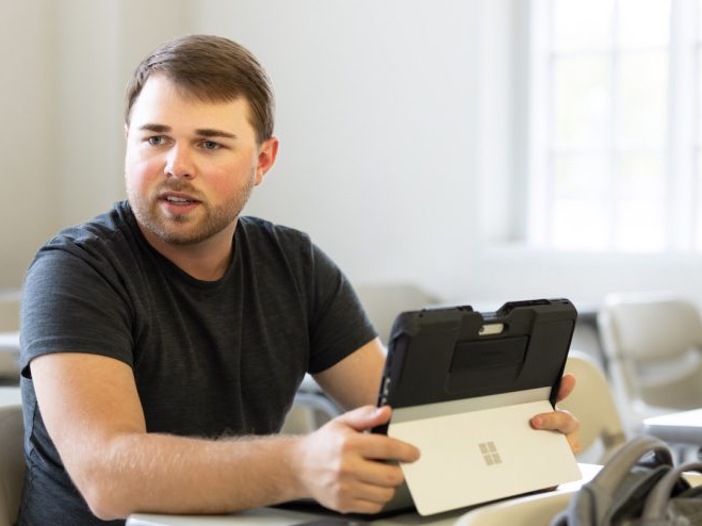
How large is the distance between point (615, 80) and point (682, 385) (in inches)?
51.4

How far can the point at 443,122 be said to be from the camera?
5022 millimetres

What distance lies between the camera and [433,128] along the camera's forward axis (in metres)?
5.06

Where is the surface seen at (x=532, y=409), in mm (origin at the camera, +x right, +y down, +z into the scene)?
(210, 170, 1388)

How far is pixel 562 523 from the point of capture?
111 centimetres

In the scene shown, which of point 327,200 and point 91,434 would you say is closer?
point 91,434

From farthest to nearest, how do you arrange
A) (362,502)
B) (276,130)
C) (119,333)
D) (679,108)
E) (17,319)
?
(276,130) → (679,108) → (17,319) → (119,333) → (362,502)

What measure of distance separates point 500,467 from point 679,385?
305 centimetres

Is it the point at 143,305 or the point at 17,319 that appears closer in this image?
the point at 143,305

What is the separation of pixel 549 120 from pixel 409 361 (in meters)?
3.94

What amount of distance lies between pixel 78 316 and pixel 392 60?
12.7 ft

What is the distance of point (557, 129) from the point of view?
499cm

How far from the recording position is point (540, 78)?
5.00 metres

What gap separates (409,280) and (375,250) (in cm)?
23

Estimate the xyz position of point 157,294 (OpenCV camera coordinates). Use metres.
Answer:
(-0.25, 0.04, 1.58)

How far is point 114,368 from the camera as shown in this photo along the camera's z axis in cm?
143

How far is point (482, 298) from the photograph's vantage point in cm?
491

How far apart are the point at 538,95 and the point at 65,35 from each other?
91.4 inches

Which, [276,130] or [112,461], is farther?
[276,130]

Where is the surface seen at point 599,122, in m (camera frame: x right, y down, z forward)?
(1.00, -0.57, 4.85)

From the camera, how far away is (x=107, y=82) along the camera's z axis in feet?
18.6

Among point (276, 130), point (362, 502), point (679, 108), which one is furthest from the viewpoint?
point (276, 130)

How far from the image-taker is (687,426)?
205 cm
